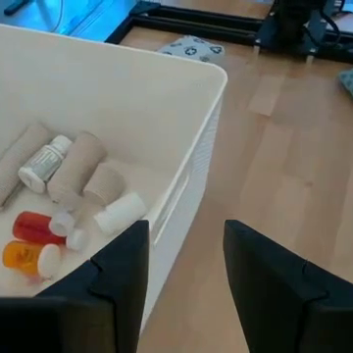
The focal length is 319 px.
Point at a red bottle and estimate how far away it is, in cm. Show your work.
Pixel: (31, 225)
Edges: (37, 243), (42, 215)
Size in pixels = √((42 − 37)² + (243 − 215)²) = 28 px
Actual size ≈ 4.0 cm
Distance from the camera = focal length × actual size / size in pixels = 319 × 4.0 / 28 = 45.6 cm
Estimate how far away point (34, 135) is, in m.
0.547
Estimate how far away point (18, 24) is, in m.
2.589
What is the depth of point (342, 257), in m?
0.421
